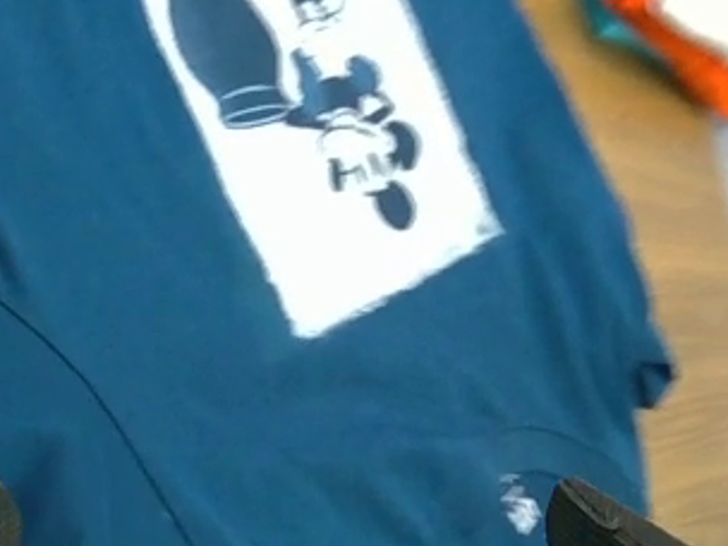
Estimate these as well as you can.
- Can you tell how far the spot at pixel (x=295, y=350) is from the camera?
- 14.6 inches
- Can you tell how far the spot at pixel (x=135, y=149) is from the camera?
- 13.5 inches
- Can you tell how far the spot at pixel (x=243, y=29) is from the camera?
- 16.0 inches
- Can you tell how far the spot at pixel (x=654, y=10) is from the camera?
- 25.4 inches
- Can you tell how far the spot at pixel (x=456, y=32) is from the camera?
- 21.0 inches
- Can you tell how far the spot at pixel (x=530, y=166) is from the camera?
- 21.7 inches
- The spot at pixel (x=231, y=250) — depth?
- 14.2 inches
